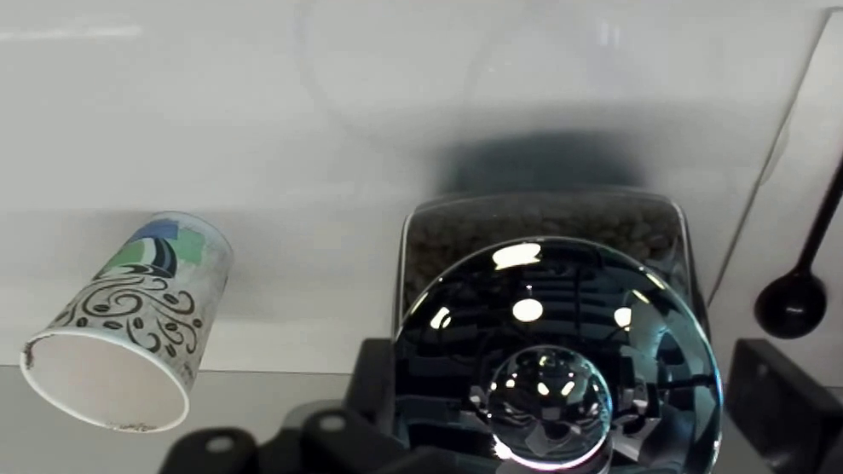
**Question:** Estimate how far from the lens the paper cup at (108, 363) is. Give it in m.
**Answer:** around 0.358 m

**Question:** I'm wondering whether the paper cup at (108, 363) is less wide than 0.1 m. Return a boolean.
**Answer:** true

**Question:** I'm curious how long the paper cup at (108, 363) is. Give it in m.
**Answer:** around 0.131 m

